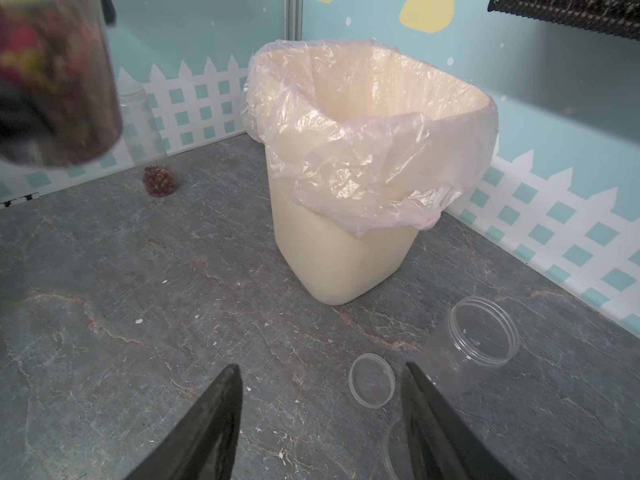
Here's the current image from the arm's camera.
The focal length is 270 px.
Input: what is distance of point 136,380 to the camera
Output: 0.318 m
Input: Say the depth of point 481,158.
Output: 0.250 m
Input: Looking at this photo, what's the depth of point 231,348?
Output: 0.351 m
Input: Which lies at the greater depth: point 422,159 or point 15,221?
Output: point 15,221
